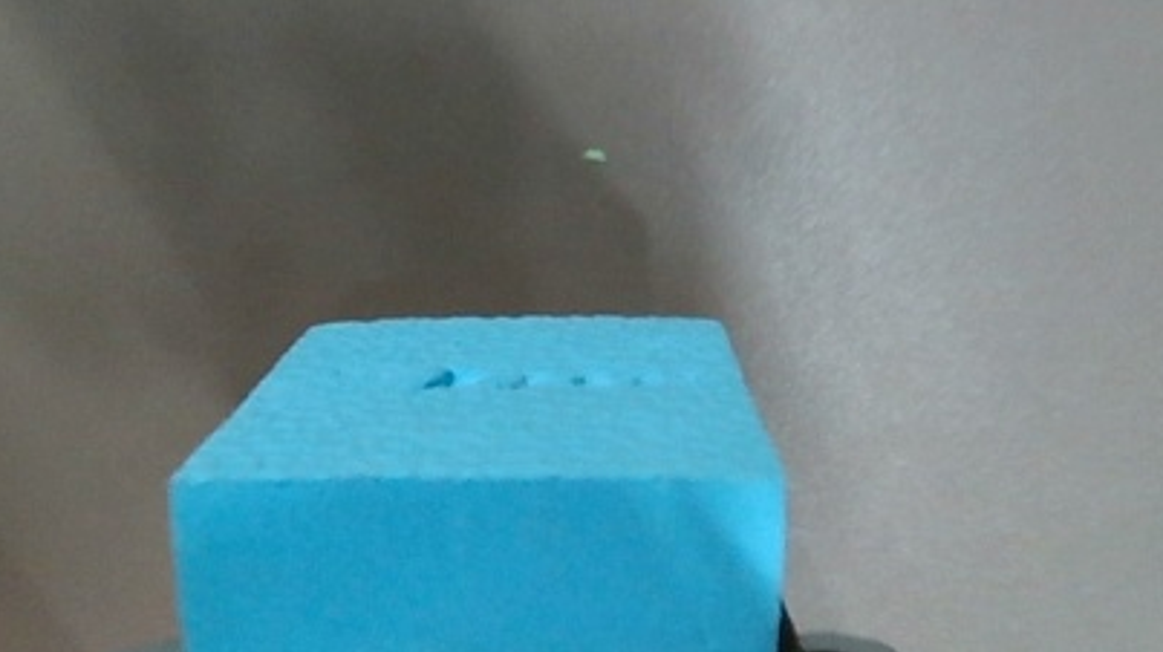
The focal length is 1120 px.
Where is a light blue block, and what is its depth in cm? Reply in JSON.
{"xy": [477, 546], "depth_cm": 10.5}
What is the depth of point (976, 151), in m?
0.202
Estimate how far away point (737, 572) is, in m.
0.106
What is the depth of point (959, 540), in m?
0.209
